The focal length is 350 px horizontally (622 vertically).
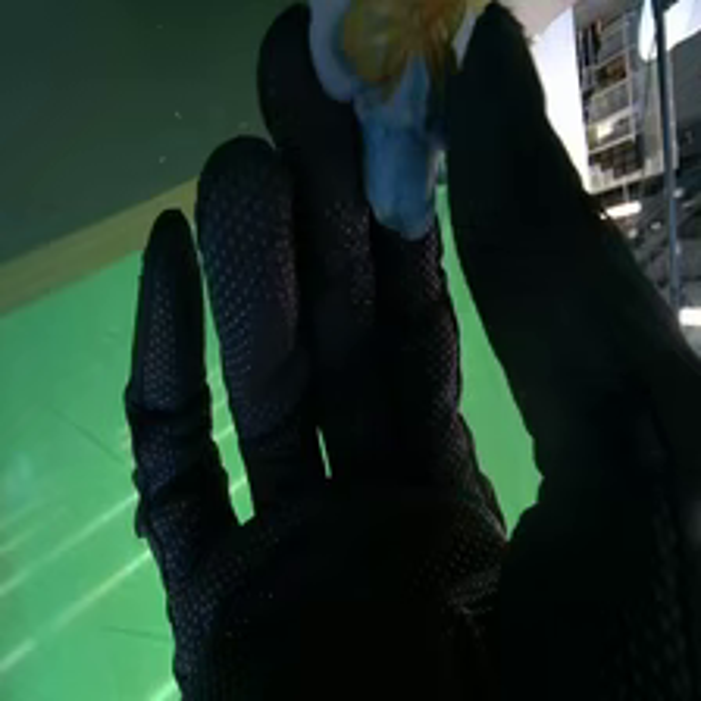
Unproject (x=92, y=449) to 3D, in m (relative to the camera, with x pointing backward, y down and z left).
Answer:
(-0.647, 0.105, 0.482)

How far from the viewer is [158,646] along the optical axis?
0.691 m

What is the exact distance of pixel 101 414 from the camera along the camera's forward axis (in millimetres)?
653

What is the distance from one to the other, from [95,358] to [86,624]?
0.904ft

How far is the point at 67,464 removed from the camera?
63.3cm

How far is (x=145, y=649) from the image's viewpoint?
0.682 metres

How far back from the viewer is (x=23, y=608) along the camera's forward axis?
2.014ft

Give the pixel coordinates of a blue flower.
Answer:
(402, 154)

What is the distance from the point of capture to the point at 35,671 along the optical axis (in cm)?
61.9

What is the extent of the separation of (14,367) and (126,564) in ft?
0.895

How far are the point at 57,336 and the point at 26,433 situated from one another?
0.107m

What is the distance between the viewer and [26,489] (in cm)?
61.7

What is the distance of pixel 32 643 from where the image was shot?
61.8 centimetres

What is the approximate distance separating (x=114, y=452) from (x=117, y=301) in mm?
159

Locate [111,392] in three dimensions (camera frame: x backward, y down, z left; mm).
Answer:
(-658, 47, 455)
